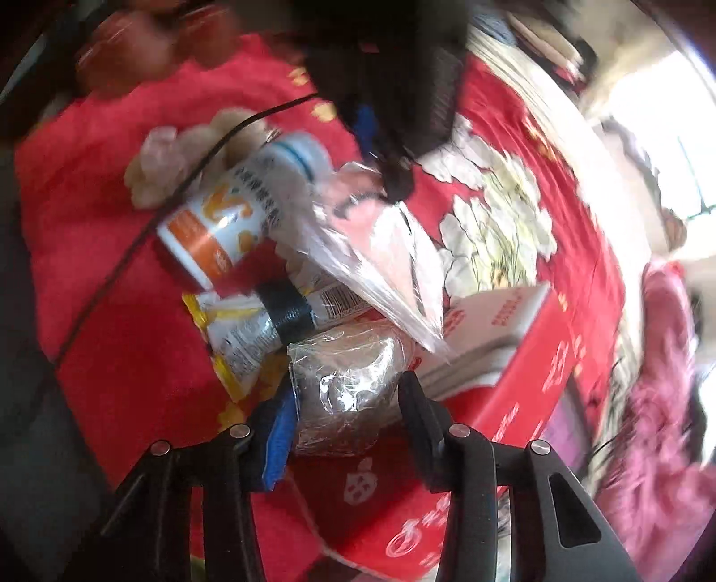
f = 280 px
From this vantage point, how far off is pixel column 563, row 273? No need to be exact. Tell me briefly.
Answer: Maybe 28 cm.
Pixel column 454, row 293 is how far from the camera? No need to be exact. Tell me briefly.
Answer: About 19 cm from the camera.
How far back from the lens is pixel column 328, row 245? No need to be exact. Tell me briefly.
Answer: About 11 cm from the camera.
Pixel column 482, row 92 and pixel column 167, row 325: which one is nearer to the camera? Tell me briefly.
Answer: Pixel column 167, row 325, by the look of it.
